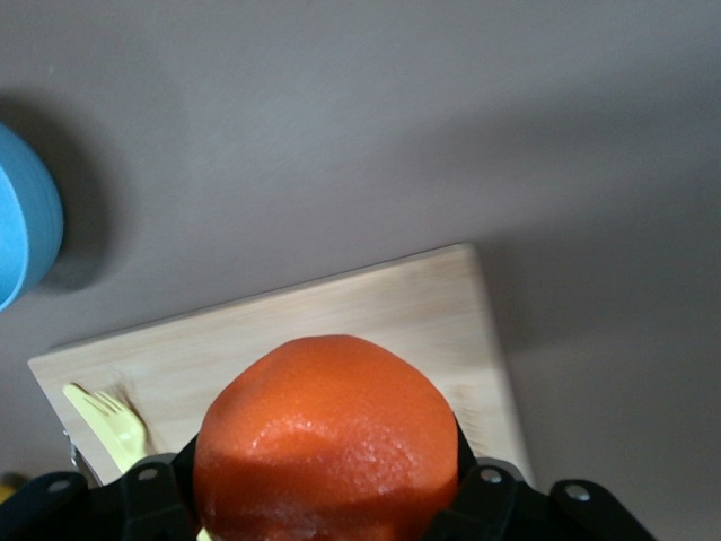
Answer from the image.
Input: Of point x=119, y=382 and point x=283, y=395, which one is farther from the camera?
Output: Point x=119, y=382
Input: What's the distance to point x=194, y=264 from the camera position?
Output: 290 mm
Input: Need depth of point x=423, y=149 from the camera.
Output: 245 mm
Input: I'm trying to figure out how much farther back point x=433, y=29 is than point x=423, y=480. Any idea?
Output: 120 mm
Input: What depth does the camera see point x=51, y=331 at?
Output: 327 mm
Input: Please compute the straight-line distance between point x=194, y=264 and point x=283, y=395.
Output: 203 mm
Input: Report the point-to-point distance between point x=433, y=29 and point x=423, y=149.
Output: 60 mm
